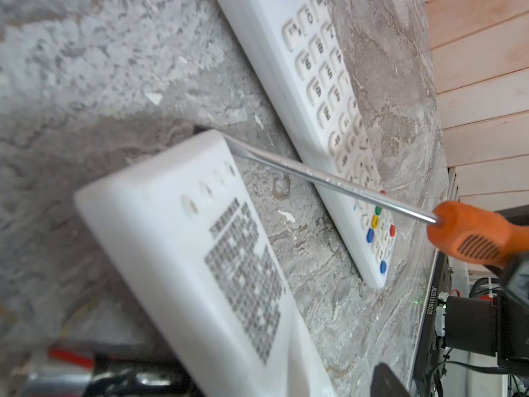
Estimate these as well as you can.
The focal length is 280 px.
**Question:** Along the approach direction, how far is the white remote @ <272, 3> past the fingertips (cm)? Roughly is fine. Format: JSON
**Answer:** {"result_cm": 6}

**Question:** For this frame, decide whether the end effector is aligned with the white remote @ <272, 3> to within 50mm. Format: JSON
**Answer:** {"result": false}

